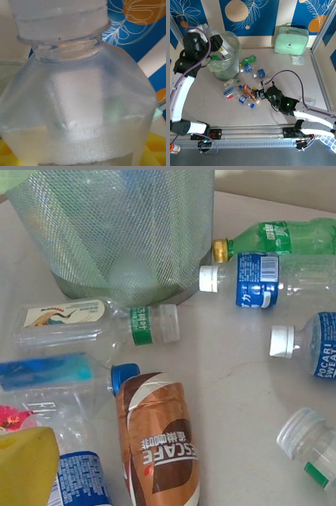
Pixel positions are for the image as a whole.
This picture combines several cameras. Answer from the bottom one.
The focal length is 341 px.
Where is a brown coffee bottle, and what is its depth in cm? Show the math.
Location: (159, 446)
Endpoints: (122, 458), (195, 450)
Span in the image = √((195 − 122)² + (458 − 450)²) = 73 px
Actual span ≈ 5.4 cm
Distance = focal length × actual span / span in the image = 341 × 5.4 / 73 = 25.2 cm
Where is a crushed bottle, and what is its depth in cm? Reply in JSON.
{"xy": [31, 377], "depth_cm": 30.1}
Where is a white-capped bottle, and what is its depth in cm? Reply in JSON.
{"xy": [316, 446], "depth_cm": 24.8}
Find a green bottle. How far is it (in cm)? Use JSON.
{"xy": [290, 237], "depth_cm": 40.6}
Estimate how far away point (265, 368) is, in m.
0.349
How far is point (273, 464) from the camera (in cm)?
28.4
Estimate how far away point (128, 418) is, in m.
0.254
